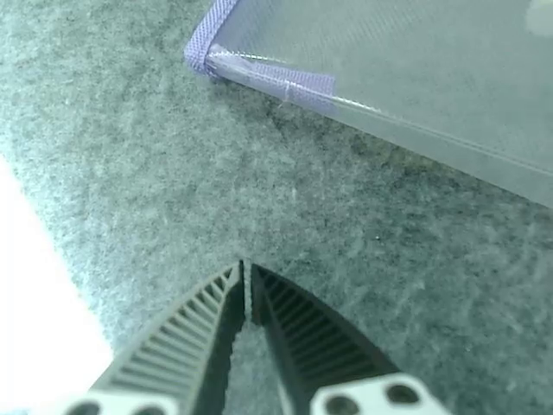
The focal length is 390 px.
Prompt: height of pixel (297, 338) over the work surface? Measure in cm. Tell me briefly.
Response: Relative to the work surface, the height of pixel (297, 338) is 5.7 centimetres.

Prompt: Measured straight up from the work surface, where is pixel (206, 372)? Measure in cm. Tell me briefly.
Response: Relative to the work surface, the height of pixel (206, 372) is 6.7 centimetres.

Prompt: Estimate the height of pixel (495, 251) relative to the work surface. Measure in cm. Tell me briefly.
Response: Measured up from the work surface, pixel (495, 251) is at 0.0 centimetres.

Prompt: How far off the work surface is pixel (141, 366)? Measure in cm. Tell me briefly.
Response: Relative to the work surface, the height of pixel (141, 366) is 6.7 centimetres.

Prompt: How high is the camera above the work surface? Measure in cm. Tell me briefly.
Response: The lens's height over the work surface is 15.7 centimetres.

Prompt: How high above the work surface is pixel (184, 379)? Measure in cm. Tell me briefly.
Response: Pixel (184, 379) is 7.0 centimetres above the work surface.

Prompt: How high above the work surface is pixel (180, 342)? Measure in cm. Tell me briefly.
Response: Measured up from the work surface, pixel (180, 342) is at 5.9 centimetres.

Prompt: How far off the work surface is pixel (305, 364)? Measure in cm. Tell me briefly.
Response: Measured up from the work surface, pixel (305, 364) is at 6.5 centimetres.

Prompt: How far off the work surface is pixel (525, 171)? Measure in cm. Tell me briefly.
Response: Pixel (525, 171) is 0.0 centimetres above the work surface.

